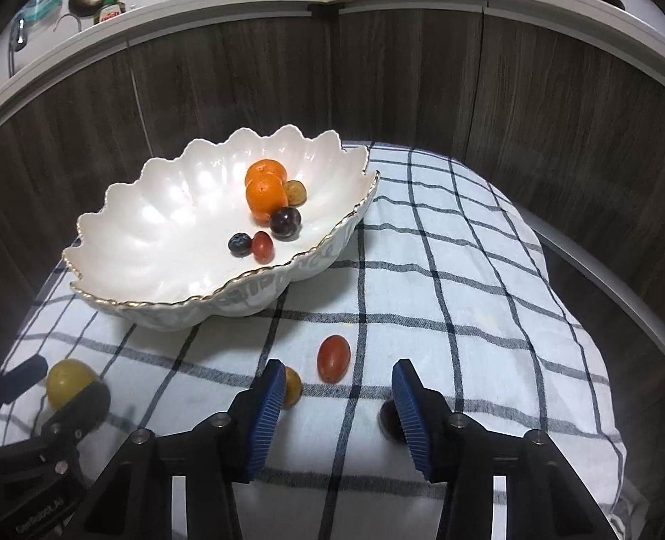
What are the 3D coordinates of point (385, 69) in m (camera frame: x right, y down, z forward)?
(0.104, -0.406, 0.459)

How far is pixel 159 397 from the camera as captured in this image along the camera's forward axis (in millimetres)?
146

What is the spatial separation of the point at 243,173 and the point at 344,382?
0.27 m

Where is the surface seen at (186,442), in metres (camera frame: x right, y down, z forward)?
(-0.045, 0.051, 0.066)

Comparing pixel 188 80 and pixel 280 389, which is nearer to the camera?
pixel 280 389

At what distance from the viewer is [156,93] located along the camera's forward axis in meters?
0.38

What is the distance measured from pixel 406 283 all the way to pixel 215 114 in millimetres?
528

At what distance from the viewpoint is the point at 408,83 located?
1.446ft

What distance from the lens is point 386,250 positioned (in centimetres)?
24.0

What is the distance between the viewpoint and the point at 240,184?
12.49 inches

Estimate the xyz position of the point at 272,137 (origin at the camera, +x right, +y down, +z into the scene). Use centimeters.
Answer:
(-7.3, -16.2, 31.5)

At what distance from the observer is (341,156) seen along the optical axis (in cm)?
26.8

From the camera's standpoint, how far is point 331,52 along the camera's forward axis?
53.6 centimetres

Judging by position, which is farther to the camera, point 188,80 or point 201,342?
point 188,80

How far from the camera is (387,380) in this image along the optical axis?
0.15 m

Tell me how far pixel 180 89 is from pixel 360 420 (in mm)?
597

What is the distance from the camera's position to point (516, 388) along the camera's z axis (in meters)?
0.14

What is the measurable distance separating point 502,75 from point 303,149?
1.079ft

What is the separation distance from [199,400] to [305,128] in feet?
2.17

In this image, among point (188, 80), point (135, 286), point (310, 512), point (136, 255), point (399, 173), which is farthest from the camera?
point (188, 80)

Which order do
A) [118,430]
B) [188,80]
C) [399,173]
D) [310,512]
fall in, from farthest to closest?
[188,80] → [399,173] → [118,430] → [310,512]

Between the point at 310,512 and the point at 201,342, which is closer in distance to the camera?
the point at 310,512

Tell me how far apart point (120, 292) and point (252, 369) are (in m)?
0.13
